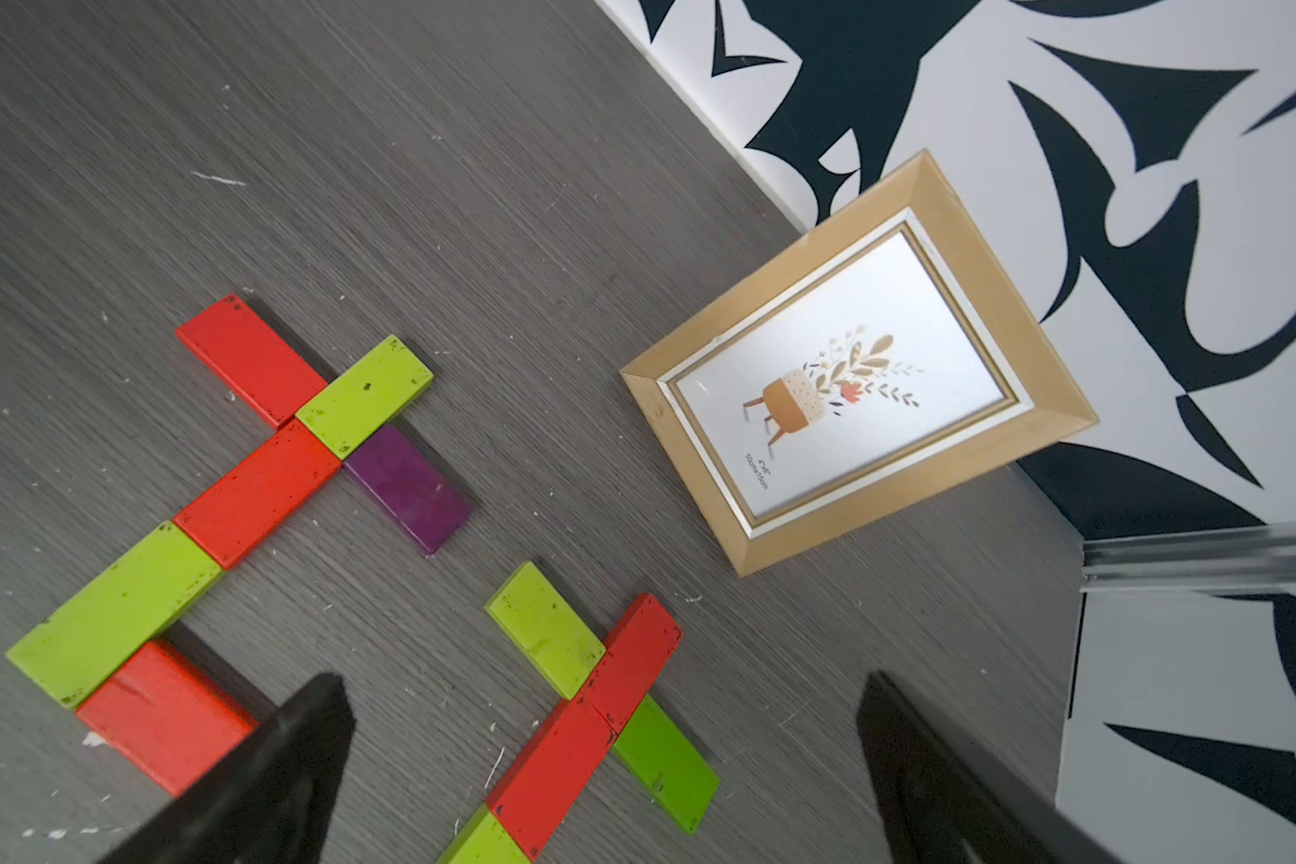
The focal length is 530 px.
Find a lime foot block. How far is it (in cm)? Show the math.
Position in the image: (140, 595)
Edges: (89, 583), (142, 644)
Size in pixels = sqrt((142 - 89)^2 + (644 - 583)^2) = 81 px
Real size ≈ 2.9 cm
Depth = focal length * real size / size in pixels = 530 * 2.9 / 81 = 19.0 cm
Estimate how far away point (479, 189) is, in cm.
34.9
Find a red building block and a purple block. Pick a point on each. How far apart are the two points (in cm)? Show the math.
Red building block: pixel (240, 510), depth ≈ 22.7 cm
Purple block: pixel (418, 497), depth ≈ 25.8 cm
Gap across the image ≈ 6.5 cm
Depth gap = 25.8 - 22.7 = 3.1 cm
Total distance = sqrt(gap across the image^2 + depth gap^2) = sqrt(6.5^2 + 3.1^2) = 7.2 cm
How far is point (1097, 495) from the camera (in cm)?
49.7
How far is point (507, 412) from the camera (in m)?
0.31
